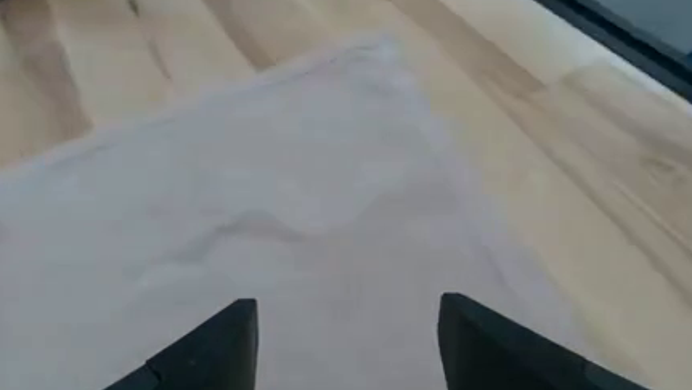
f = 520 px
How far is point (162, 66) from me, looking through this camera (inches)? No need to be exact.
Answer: 12 inches
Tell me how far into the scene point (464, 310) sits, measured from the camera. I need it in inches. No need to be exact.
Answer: 4 inches
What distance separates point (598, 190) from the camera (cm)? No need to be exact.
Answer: 21 centimeters
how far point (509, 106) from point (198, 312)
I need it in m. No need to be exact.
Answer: 0.17 meters
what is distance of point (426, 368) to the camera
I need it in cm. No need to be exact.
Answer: 18 centimeters
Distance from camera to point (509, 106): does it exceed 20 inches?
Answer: no
